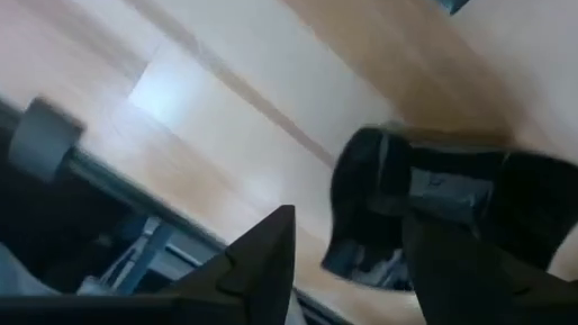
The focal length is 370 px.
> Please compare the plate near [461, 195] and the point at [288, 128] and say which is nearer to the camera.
That would be the plate near [461, 195].
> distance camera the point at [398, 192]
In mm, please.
I'd estimate 144 millimetres.
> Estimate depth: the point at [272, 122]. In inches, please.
6.7 inches.
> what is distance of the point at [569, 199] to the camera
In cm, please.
I'd estimate 13.7 centimetres.
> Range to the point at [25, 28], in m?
Approximately 0.173 metres.
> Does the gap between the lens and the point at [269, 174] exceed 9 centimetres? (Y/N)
Y
